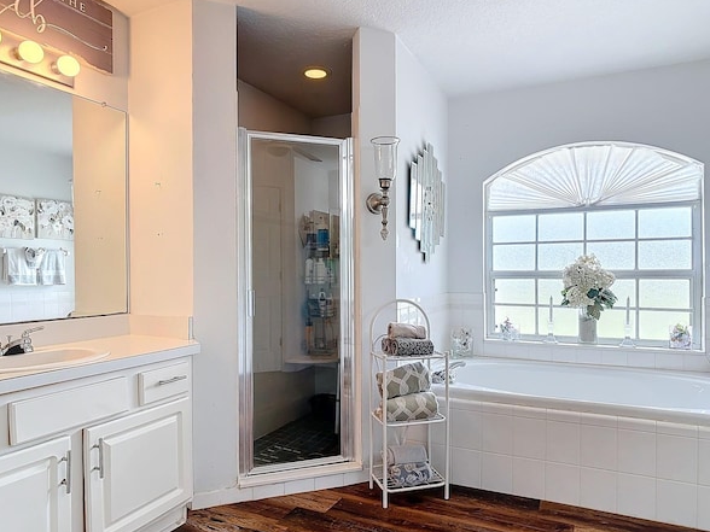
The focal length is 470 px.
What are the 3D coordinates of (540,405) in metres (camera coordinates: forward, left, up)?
(2.50, -0.98, -0.74)

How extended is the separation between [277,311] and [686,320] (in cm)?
282

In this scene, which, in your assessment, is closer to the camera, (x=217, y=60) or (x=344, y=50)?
(x=217, y=60)

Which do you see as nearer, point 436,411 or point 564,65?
point 436,411

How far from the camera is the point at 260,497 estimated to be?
2.53 metres

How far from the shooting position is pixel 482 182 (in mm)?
3802

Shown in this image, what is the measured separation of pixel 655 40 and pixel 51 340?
374 centimetres

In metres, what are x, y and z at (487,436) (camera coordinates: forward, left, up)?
(2.61, -0.73, -0.94)

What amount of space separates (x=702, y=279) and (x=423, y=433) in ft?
7.26

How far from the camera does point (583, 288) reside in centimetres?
338

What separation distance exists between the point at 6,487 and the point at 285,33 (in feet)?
8.44

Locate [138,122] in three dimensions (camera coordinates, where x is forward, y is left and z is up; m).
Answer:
(2.57, 1.16, 0.77)

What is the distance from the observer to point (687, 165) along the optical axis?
327 centimetres

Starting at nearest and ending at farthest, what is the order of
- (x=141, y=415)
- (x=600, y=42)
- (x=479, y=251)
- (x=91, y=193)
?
1. (x=141, y=415)
2. (x=91, y=193)
3. (x=600, y=42)
4. (x=479, y=251)

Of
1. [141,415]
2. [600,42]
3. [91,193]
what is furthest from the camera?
[600,42]

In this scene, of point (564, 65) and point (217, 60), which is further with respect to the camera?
point (564, 65)

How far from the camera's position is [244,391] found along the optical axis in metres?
2.57

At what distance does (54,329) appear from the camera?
2.24 m

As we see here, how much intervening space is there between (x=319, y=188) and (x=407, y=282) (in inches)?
32.1

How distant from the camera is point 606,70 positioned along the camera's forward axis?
131 inches

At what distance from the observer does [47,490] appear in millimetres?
1679

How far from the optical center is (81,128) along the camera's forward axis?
2380mm

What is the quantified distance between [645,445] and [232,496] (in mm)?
2088
